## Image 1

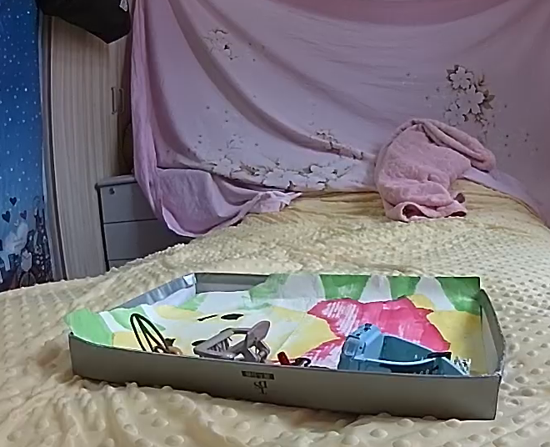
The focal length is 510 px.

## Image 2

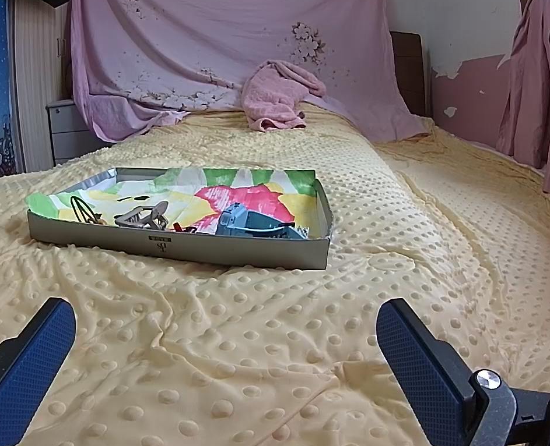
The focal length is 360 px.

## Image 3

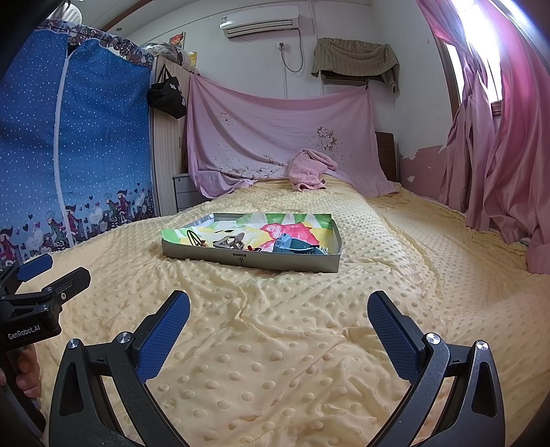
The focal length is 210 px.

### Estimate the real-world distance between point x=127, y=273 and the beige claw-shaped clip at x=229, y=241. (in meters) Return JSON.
{"estimate_m": 0.21}

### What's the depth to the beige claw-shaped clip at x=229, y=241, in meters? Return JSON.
{"estimate_m": 0.39}

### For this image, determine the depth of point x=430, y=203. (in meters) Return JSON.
{"estimate_m": 0.96}

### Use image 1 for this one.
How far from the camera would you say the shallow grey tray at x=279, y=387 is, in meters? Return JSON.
{"estimate_m": 0.34}

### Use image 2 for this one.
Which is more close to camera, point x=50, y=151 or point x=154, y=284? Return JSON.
{"estimate": "point x=154, y=284"}

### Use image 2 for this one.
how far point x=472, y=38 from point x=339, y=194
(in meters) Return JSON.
{"estimate_m": 1.27}

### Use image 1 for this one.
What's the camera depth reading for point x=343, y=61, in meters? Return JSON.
{"estimate_m": 1.81}

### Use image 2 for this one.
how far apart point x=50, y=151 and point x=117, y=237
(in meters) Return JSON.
{"estimate_m": 1.47}

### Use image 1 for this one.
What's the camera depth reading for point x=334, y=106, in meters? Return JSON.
{"estimate_m": 1.77}

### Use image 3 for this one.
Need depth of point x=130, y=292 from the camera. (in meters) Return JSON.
{"estimate_m": 0.26}

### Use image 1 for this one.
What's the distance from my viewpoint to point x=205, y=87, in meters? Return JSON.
{"estimate_m": 1.81}

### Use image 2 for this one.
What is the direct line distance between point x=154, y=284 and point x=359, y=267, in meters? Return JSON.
{"estimate_m": 0.20}

